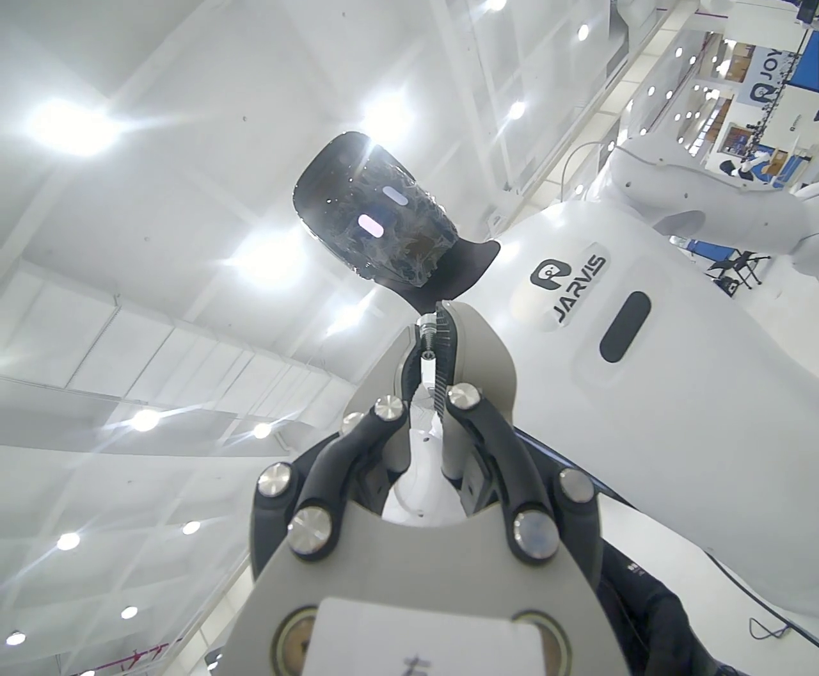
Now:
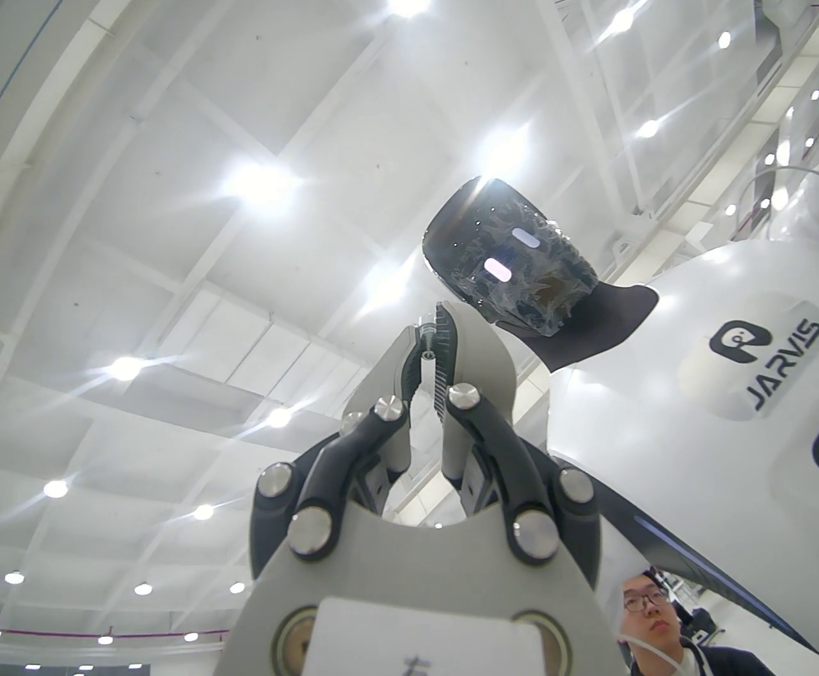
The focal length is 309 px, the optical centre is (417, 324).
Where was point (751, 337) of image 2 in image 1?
[557, 270]
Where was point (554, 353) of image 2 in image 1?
[424, 302]
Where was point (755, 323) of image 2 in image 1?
[561, 260]
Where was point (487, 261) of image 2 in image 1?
[361, 217]
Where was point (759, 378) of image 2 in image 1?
[561, 299]
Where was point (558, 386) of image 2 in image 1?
hidden
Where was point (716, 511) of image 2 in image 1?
[540, 403]
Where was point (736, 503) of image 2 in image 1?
[553, 394]
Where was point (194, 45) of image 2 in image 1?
out of view
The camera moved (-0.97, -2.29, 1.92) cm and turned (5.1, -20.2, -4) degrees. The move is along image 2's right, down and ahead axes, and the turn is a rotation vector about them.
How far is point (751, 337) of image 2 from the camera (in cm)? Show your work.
Match in image 1: (557, 270)
Lens distortion: too large to triangulate
Estimated depth ≈ 20.1 cm
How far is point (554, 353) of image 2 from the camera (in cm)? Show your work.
Match in image 1: (424, 302)
Lens distortion: small
Corrected for the turn = (424, 302) rotated by (-5.1, 20.2, 4) degrees = (539, 334)
Parallax in y = 334 - 353 = -19 px
Pixels from centre = 334 - 324 = 10 px
Depth = (focal length * move down - pixels from centre * move ahead) / parallax = (309 * (-2.29) - 10 * 1.92) / (-19) = (-707.61 - 19.2) / (-19) = -726.81 / (-19) = 38.3 cm
